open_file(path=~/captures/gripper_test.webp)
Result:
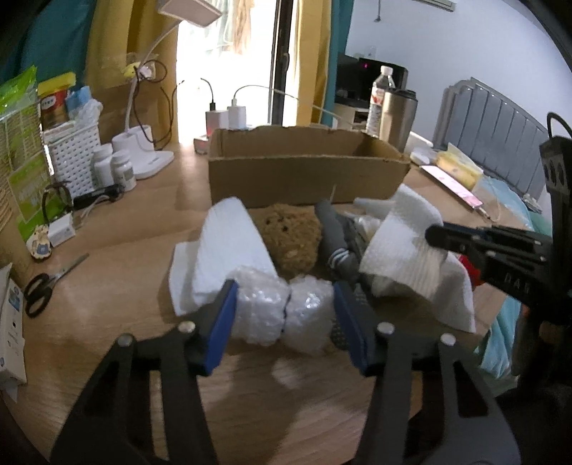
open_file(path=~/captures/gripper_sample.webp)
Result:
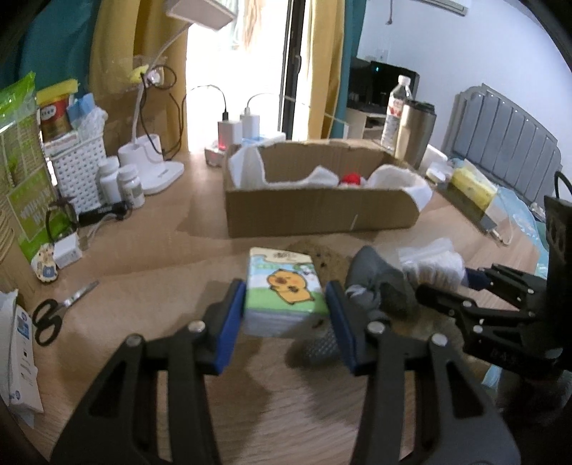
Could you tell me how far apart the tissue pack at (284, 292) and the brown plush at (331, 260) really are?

7.9 centimetres

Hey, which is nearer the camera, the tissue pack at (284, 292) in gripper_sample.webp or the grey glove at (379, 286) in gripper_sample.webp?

the tissue pack

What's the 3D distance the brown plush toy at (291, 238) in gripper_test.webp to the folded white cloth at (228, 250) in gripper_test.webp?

5.1 centimetres

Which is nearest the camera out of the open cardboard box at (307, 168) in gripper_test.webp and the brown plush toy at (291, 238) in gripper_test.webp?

the brown plush toy

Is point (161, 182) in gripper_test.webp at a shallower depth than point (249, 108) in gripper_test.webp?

yes

